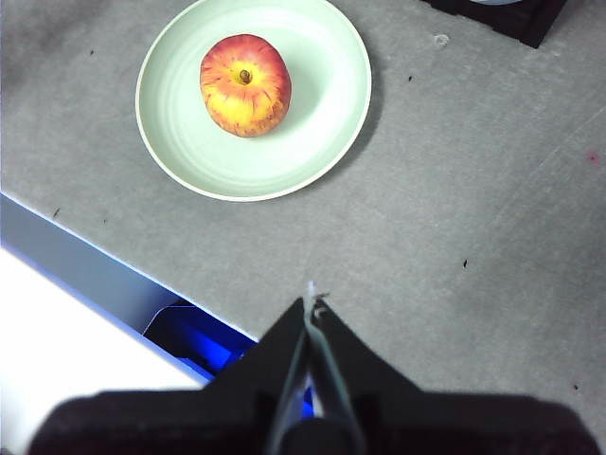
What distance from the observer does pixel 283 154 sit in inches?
14.41

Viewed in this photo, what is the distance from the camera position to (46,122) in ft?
1.307

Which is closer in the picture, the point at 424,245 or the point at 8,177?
the point at 424,245

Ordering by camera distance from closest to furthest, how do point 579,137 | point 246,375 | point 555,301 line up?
point 246,375 → point 555,301 → point 579,137

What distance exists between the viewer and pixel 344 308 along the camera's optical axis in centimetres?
33.5

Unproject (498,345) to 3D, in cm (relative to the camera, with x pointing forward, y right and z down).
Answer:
(31.8, 13.9, 8.8)

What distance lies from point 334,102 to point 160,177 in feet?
0.544

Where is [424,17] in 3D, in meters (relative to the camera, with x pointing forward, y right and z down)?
(0.385, 0.102, -0.187)

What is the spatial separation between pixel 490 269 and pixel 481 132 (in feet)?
0.375

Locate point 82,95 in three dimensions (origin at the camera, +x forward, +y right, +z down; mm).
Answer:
(401, -213, -122)

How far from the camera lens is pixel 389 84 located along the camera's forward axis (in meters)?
0.374

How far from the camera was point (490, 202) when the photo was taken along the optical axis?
342 millimetres

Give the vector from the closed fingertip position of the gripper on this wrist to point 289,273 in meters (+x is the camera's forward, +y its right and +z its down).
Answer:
(0.212, -0.017, 0.013)

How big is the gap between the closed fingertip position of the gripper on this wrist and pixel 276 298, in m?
0.213

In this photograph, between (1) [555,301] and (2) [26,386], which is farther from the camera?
(2) [26,386]

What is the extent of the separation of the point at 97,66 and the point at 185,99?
0.099 m

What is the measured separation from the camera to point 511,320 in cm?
32.1

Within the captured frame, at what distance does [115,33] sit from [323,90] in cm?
21.2

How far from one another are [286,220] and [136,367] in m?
0.174

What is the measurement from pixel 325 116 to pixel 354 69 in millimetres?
46

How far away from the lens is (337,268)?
13.50 inches

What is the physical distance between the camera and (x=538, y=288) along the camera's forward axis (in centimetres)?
32.4

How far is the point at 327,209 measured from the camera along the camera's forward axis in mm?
354

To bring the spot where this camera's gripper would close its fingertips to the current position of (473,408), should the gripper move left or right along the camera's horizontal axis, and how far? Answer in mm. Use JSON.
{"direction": "right", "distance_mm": 22}

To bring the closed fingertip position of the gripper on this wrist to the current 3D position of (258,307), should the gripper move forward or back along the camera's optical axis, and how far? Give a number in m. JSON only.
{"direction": "forward", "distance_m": 0.208}

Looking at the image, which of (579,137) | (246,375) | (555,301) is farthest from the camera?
(579,137)

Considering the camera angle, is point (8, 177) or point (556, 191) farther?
point (8, 177)
